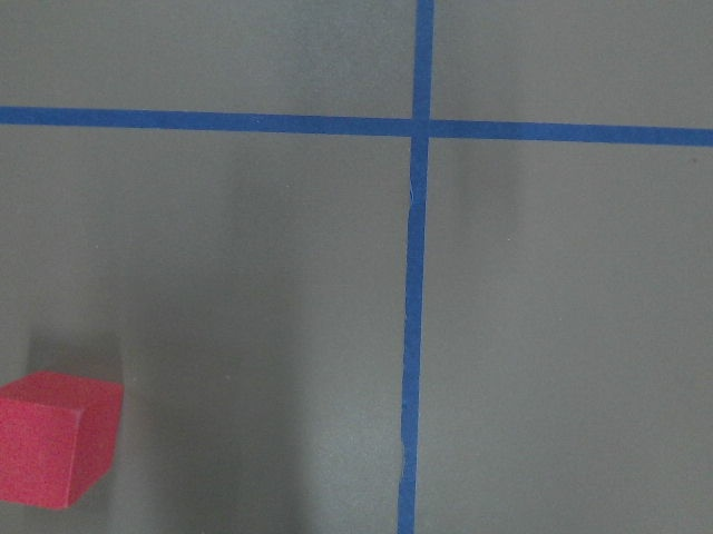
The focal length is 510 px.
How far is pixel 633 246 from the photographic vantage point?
0.994 feet

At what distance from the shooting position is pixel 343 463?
0.308m

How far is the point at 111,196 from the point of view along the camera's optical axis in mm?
298

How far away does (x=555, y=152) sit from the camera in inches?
11.78

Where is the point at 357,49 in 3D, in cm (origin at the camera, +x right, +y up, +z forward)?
(0.0, 12.4, 29.5)

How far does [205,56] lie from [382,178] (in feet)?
0.405

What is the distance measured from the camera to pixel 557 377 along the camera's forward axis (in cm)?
30.6

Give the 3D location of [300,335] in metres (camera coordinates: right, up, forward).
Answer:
(-0.033, -0.042, 0.304)

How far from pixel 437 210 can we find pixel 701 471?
226 mm

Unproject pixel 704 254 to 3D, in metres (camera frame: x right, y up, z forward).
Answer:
(0.206, 0.006, 0.304)

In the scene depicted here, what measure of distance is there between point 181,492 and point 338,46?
279mm

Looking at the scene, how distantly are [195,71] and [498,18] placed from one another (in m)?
0.177

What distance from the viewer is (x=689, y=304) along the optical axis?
1.002 feet

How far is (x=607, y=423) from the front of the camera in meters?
0.308

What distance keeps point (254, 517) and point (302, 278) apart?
0.148 m

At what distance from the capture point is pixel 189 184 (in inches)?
11.75

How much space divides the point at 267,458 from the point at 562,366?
0.604 ft

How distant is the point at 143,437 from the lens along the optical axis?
30.5 centimetres
